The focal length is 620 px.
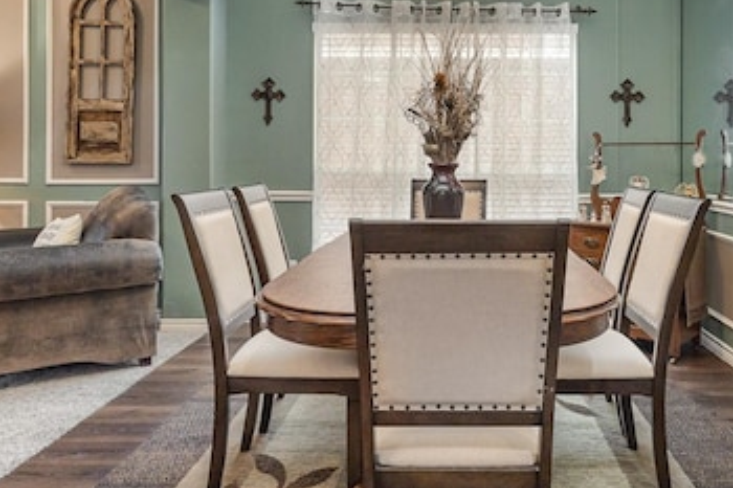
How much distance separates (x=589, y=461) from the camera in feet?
7.41

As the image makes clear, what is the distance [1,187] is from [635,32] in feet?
15.0

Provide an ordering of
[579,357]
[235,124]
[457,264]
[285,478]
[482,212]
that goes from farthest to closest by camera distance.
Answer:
1. [235,124]
2. [482,212]
3. [285,478]
4. [579,357]
5. [457,264]

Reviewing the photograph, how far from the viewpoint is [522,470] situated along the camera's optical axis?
1377 mm

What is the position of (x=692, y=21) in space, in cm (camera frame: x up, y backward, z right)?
(150, -381, 220)

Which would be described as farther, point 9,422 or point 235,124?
point 235,124

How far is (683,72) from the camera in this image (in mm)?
3962

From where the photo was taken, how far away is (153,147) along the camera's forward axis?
4510mm

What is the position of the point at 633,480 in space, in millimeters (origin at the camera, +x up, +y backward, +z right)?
(-804, -2108, 919)

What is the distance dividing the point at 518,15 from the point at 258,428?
301 cm

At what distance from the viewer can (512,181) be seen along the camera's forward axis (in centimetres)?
415

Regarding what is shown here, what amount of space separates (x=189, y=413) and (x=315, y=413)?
545 millimetres

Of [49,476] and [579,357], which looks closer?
[579,357]

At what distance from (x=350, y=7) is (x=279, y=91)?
0.77 m

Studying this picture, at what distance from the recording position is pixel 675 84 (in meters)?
4.02

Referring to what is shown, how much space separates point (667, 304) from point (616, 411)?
0.99m

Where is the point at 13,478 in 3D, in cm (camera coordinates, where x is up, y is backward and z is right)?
(-79, -244, -119)

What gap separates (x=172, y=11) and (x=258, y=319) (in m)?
2.52

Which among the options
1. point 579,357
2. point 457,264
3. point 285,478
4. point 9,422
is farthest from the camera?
point 9,422

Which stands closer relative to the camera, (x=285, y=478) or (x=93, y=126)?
(x=285, y=478)

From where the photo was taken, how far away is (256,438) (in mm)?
2620

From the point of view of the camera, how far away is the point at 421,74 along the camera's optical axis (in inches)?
154

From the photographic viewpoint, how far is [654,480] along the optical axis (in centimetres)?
210
